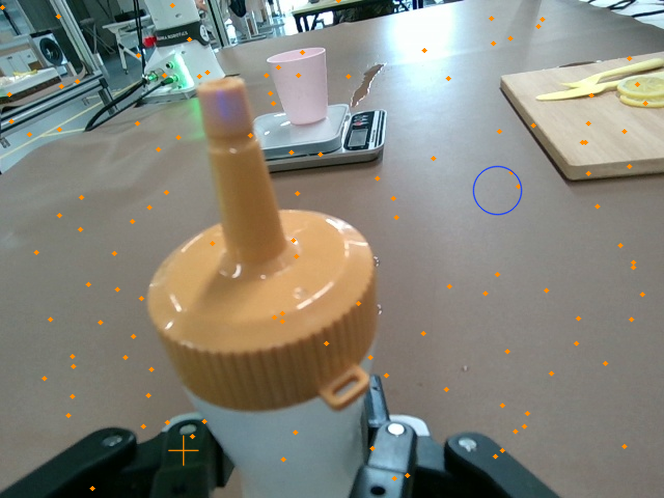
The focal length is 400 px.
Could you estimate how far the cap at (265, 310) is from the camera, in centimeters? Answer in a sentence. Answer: Seen from the camera, the cap at (265, 310) lies at a depth of 8.3 centimeters.
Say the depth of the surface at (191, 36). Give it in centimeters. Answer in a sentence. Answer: Along the camera's viewing axis, the surface at (191, 36) is 97.7 centimeters out.
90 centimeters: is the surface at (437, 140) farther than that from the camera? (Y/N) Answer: N
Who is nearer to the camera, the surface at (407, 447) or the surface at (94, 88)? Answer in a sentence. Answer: Out of the surface at (407, 447) and the surface at (94, 88), closest to the camera is the surface at (407, 447).
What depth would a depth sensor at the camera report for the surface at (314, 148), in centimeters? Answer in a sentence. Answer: The surface at (314, 148) appears at a camera distance of 49.4 centimeters.
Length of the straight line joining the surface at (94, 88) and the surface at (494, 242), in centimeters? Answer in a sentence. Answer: As the crow flies, the surface at (94, 88) to the surface at (494, 242) is 199.0 centimeters.
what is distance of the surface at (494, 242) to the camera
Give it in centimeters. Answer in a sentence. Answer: The surface at (494, 242) has a depth from the camera of 33.5 centimeters.
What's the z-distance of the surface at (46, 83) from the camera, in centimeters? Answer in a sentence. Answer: Measured from the camera, the surface at (46, 83) is 168.6 centimeters away.
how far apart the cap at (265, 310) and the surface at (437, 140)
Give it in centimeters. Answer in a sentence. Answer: A string stretched from the cap at (265, 310) to the surface at (437, 140) would measure 48.4 centimeters.
